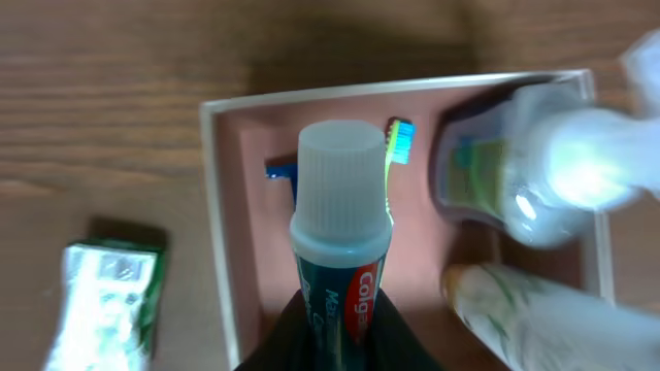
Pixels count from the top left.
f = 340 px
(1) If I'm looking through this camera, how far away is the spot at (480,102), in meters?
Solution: about 0.207 m
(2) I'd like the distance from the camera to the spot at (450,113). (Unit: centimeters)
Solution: about 24.9 cm
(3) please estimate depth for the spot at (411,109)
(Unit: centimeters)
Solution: about 23.1 cm
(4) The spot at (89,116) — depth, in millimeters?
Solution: about 229 mm
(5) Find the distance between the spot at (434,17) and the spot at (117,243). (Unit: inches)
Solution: about 11.0 in
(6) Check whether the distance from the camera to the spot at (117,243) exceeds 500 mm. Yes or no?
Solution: no
